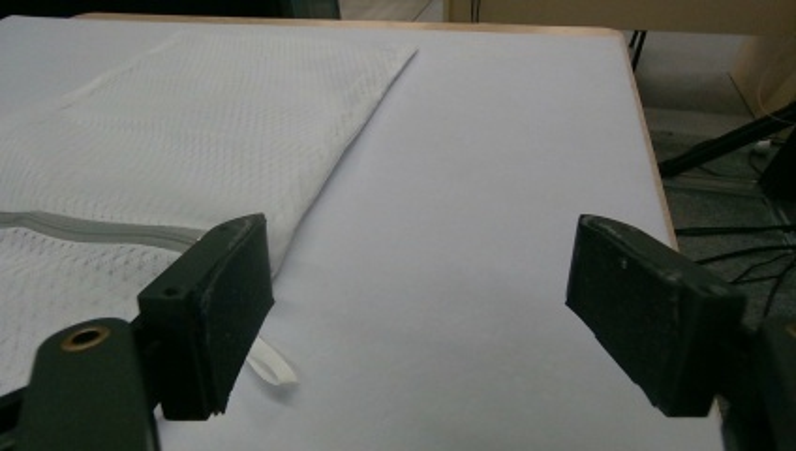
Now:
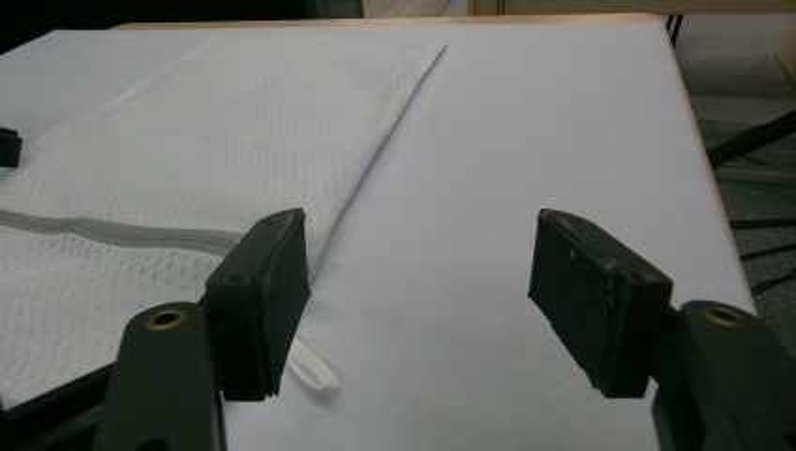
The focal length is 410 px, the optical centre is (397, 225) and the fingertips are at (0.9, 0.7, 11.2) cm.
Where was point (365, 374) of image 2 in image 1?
[325, 371]
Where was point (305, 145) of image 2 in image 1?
[272, 144]
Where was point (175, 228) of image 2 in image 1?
[135, 224]
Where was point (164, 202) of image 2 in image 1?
[124, 197]
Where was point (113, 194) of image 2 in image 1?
[69, 188]
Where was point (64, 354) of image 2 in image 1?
[11, 352]
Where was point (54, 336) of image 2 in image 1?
[1, 333]
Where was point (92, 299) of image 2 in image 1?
[43, 296]
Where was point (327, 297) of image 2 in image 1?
[289, 295]
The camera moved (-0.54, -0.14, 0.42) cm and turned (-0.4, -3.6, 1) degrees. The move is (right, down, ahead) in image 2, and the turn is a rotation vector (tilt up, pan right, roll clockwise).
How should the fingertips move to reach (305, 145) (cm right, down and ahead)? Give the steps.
Match in image 1: (272, 144)
Lens distortion: small
Without the rotation = (272, 144) rotated by (0.4, 3.6, -1) degrees = (298, 144)
Disparity in x = 298 − 305 = -7 px, too small to triangulate
Depth ≈ 28.9 cm
Right of the camera = (x − centre x) × depth ÷ focal length = (305 − 397) × 28.9 ÷ 410 = -6.5 cm
Down from the camera = (y − centre y) × depth ÷ focal length = (145 − 225) × 28.9 ÷ 410 = -5.6 cm
From the fingertips = (right, down, depth) − fingertips = (-6.5, -5.6, 28.9) − (0.9, 0.7, 11.2) = (-7.4, -6.3, 17.7) cm
Between the fingers? no
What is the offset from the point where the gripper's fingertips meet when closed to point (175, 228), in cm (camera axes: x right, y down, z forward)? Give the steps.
Match in image 1: (135, 224)
Lens distortion: small
Without the rotation = (135, 224) rotated by (0.4, 3.6, -1) degrees = (170, 225)
Disparity in x = 170 − 175 = -5 px, too small to triangulate
Depth ≈ 23.8 cm
Right of the camera = (x − centre x) × depth ÷ focal length = (175 − 397) × 23.8 ÷ 410 = -12.9 cm
Down from the camera = (y − centre y) × depth ÷ focal length = (228 − 225) × 23.8 ÷ 410 = 0.2 cm
From the fingertips = (right, down, depth) − fingertips = (-12.9, 0.2, 23.8) − (0.9, 0.7, 11.2) = (-13.8, -0.5, 12.6) cm
Between the fingers? no
